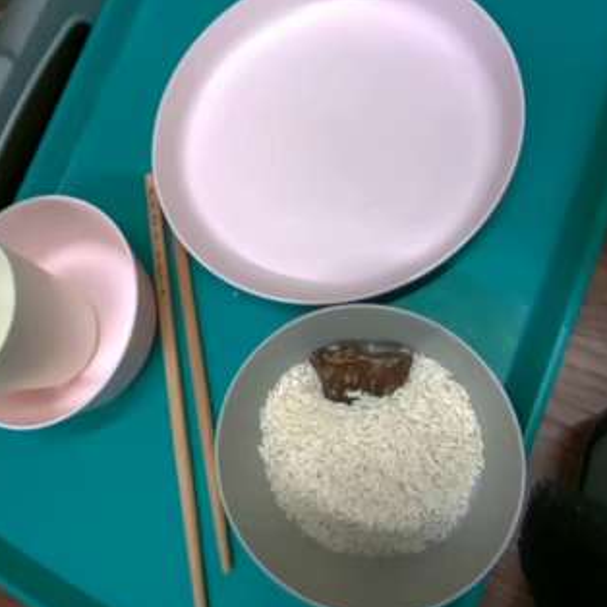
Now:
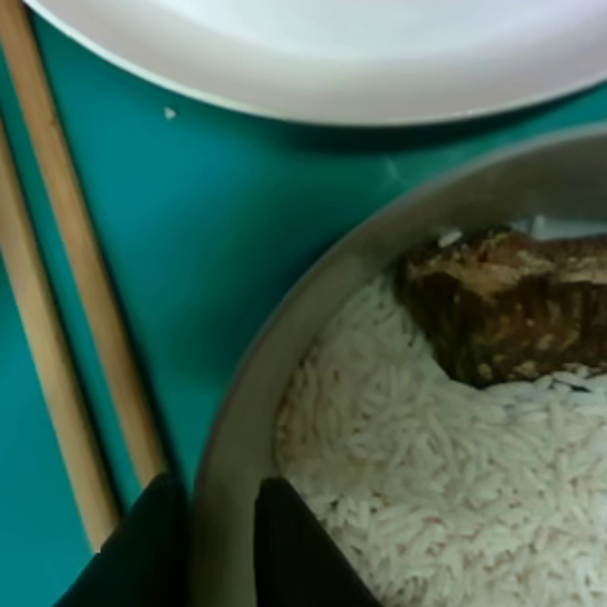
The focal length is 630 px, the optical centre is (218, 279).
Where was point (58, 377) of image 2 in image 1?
[176, 394]
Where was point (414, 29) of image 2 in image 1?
[329, 272]
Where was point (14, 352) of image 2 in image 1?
[159, 384]
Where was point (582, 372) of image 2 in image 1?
[366, 394]
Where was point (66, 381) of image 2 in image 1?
[179, 396]
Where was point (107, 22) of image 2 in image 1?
[216, 258]
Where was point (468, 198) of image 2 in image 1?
[322, 330]
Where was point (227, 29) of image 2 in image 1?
[260, 265]
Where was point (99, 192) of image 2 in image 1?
[205, 321]
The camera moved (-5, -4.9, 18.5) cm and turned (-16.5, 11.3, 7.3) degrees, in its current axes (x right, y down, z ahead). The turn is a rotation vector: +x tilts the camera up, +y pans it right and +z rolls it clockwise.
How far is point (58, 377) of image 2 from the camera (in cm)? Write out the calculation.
In image 1: (176, 394)
Lens distortion: small
Without the rotation = (176, 394) rotated by (16.5, -11.3, -7.3) degrees = (52, 224)
Disparity in y = 224 − 377 = -153 px
Pixels from centre = 224 − 279 = -55 px
Depth = (focal length × move down − pixels from centre × move ahead) ÷ disparity = (630 × (-4.9) − (-55) × 18.5) ÷ (-153) = (-3087 − (-1017.5)) ÷ (-153) = -2069.5 ÷ (-153) = 13.5 cm
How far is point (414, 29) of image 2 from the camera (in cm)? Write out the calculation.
In image 1: (329, 272)
Lens distortion: small
Without the rotation = (329, 272) rotated by (16.5, -11.3, -7.3) degrees = (192, 79)
Disparity in x = 192 − 414 = -222 px
Pixels from centre = 192 − 218 = -26 px
Depth = (focal length × move right − pixels from centre × move ahead) ÷ disparity = (630 × (-5) − (-26) × 18.5) ÷ (-222) = (-3150 − (-481)) ÷ (-222) = -2669 ÷ (-222) = 12.0 cm
